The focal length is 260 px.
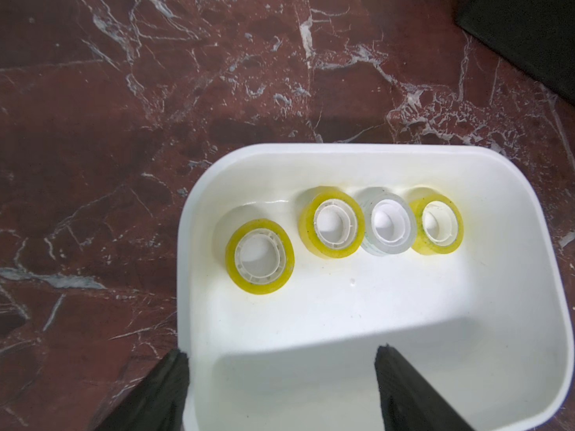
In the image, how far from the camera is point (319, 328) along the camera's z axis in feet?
0.665

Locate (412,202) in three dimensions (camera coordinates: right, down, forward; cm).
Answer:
(10.9, -1.1, 23.3)

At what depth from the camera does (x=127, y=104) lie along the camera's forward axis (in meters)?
0.195

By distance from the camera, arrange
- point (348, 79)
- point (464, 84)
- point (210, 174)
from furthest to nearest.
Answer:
point (464, 84) > point (348, 79) > point (210, 174)

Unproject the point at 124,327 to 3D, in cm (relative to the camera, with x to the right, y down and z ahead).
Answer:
(-10.7, 6.8, 17.2)

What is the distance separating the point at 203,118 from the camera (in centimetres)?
20.9

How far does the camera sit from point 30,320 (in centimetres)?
16.0

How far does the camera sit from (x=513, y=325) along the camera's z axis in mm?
207

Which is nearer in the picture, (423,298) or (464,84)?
(423,298)

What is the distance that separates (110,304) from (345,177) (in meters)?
0.181

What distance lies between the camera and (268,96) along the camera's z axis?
0.746 ft

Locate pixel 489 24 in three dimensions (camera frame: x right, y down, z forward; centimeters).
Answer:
(21.7, -19.2, 28.5)

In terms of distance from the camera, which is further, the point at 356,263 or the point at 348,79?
the point at 348,79

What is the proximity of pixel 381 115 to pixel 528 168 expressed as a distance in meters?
0.180

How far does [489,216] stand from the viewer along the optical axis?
0.721 ft

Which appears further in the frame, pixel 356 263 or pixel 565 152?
pixel 565 152

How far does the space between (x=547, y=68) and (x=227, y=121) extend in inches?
14.19

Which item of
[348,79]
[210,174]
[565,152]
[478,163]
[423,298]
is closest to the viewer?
[210,174]

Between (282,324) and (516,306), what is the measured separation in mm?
178

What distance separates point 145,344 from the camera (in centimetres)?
17.4

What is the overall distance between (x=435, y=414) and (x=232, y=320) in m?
0.145

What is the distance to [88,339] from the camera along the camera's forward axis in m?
0.166

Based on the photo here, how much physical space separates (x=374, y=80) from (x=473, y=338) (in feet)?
0.766
